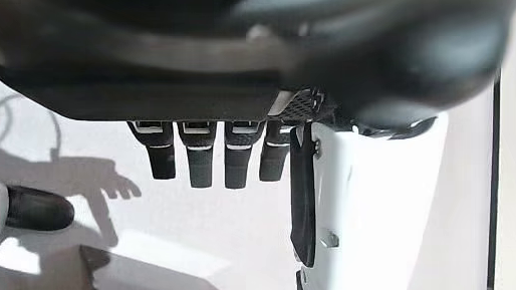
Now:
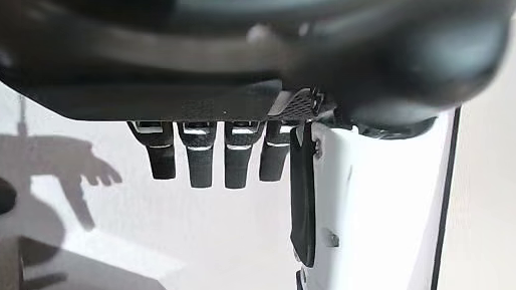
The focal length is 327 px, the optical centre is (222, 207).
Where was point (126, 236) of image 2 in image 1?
[173, 240]
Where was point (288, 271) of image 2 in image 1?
hidden
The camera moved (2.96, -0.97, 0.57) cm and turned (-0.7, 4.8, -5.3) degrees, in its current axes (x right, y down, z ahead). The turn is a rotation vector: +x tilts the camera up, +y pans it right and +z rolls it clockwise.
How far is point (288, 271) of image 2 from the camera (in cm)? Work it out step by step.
In image 1: hidden, so can't triangulate
Estimated depth ≈ 94.1 cm
